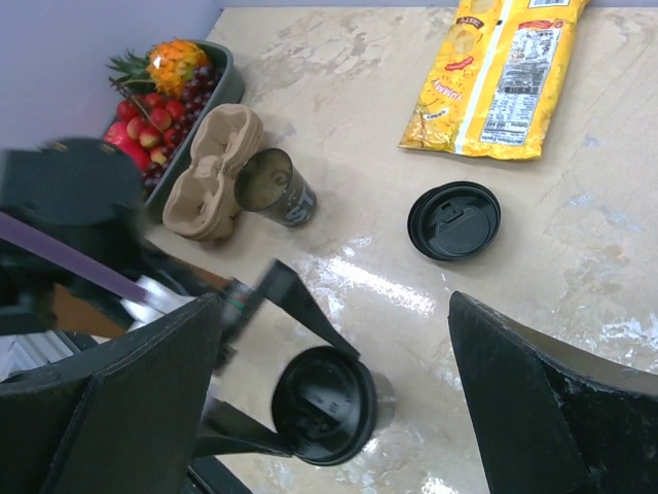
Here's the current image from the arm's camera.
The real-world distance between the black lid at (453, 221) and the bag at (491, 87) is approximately 173 mm.
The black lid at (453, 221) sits 450 mm from the camera.
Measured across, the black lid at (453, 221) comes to 100 mm.
